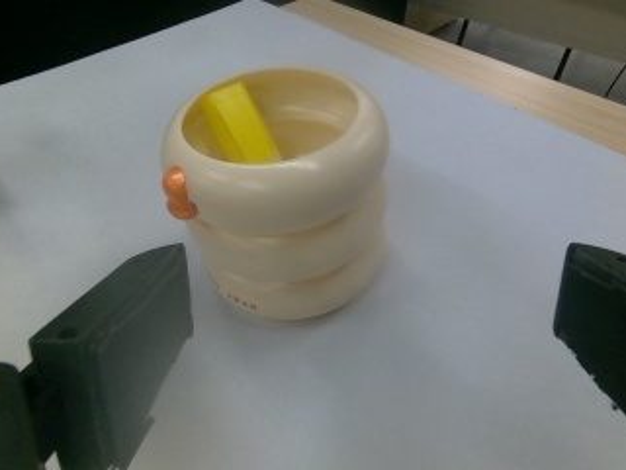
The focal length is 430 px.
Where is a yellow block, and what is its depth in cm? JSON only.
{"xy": [229, 108], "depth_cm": 20.2}
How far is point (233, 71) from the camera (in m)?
0.420
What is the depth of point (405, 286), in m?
0.236
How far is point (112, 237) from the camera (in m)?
0.277
